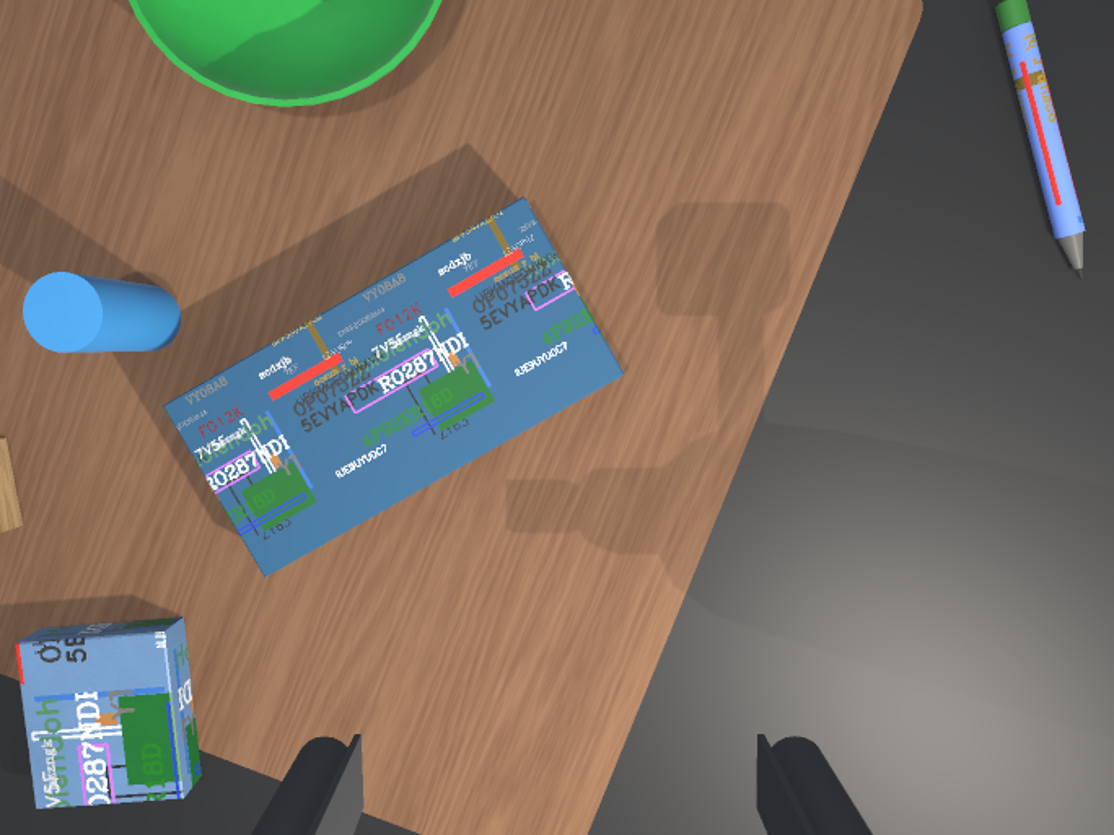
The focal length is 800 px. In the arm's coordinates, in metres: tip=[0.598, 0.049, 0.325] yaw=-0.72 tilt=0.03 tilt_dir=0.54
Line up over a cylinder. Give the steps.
Cylinder: pixel (100, 314)
Spot straight below the gripper: (549, 495)
Gap right in the image ≈ -0.186 m
Gap up in the image ≈ 0.092 m
Image right, in the arm's axes = (cos(yaw), sin(yaw)) = (cos(-0.72), sin(-0.72)) = (0.752, -0.659)
Image up, in the arm's axes = (-sin(yaw), cos(yaw)) = (0.659, 0.752)
Move = gap right * image right + gap up * image up = -0.186 * (0.752, -0.659) + 0.092 * (0.659, 0.752) = (-0.079, 0.192) m
Target = tip + move = (0.598, 0.049) + (-0.079, 0.192) = (0.519, 0.241) m
Length of the move = sqrt((-0.079)^2 + 0.192^2) = 0.208 m
Lined up to begin with (within 0.02 m)? 0.208 >= 0.02, so no
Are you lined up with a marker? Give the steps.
Marker: pixel (1043, 127)
Spot straight below the gripper: (549, 495)
Gap right in the image ≈ 0.236 m
Gap up in the image ≈ 0.177 m
Image right, in the arm's axes = (cos(yaw), sin(yaw)) = (cos(-0.72), sin(-0.72)) = (0.752, -0.659)
Image up, in the arm's axes = (-sin(yaw), cos(yaw)) = (0.659, 0.752)
Move = gap right * image right + gap up * image up = 0.236 * (0.752, -0.659) + 0.177 * (0.659, 0.752) = (0.294, -0.022) m
Target = tip + move = (0.598, 0.049) + (0.294, -0.022) = (0.892, 0.027) m
Length of the move = sqrt(0.294^2 + (-0.022)^2) = 0.295 m
Lined up (within 0.02 m)? 0.295 >= 0.02, so no
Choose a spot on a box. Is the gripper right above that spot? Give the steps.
Box: pixel (394, 388)
Spot straight below the gripper: (549, 495)
Gap right in the image ≈ -0.071 m
Gap up in the image ≈ 0.057 m
Image right, in the arm's axes = (cos(yaw), sin(yaw)) = (cos(-0.72), sin(-0.72)) = (0.752, -0.659)
Image up, in the arm's axes = (-sin(yaw), cos(yaw)) = (0.659, 0.752)
Move = gap right * image right + gap up * image up = -0.071 * (0.752, -0.659) + 0.057 * (0.659, 0.752) = (-0.016, 0.090) m
Target = tip + move = (0.598, 0.049) + (-0.016, 0.090) = (0.582, 0.139) m
Length of the move = sqrt((-0.016)^2 + 0.090^2) = 0.091 m
Lined up (within 0.02 m)? 0.091 >= 0.02, so no
